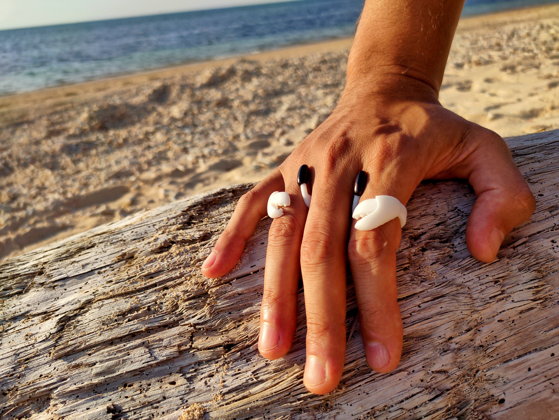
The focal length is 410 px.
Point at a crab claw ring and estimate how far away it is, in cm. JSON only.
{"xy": [379, 212], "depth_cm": 16.9}
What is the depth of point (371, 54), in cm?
22.7
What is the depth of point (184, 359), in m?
0.17
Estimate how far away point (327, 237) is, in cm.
17.2
